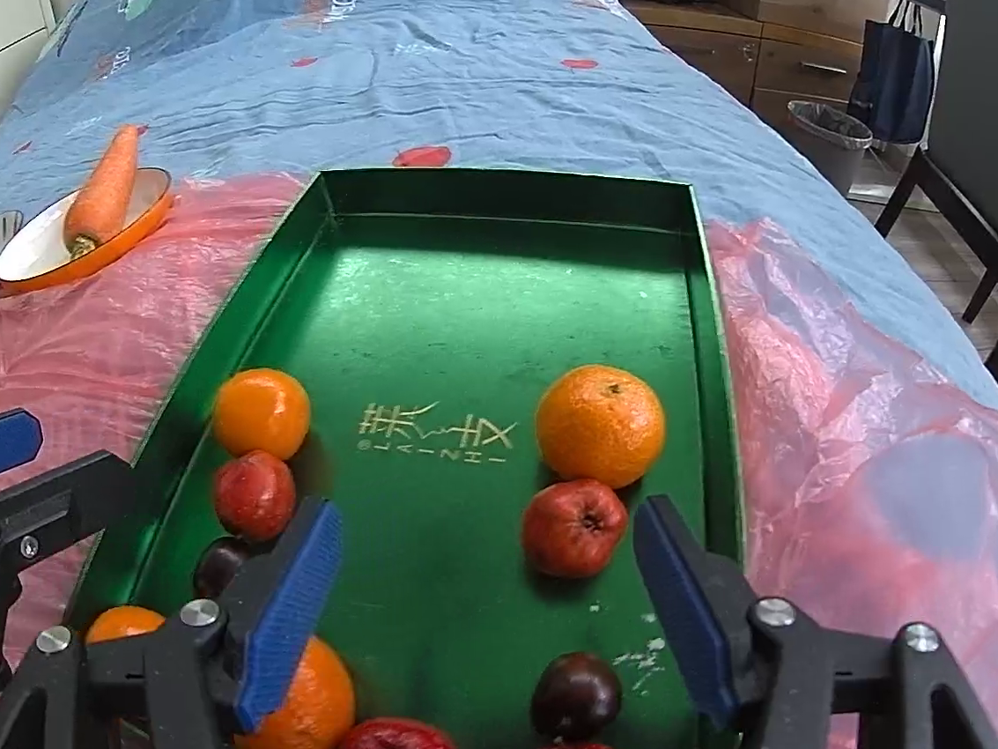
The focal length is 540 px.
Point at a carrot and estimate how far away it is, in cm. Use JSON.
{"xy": [94, 218], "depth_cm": 31.4}
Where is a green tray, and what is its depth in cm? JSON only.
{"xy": [422, 301], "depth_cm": 26.5}
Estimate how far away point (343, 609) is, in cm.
16.7
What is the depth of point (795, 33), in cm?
114.0
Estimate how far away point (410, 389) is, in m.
0.23
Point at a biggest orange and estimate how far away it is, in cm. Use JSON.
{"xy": [598, 421], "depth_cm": 17.1}
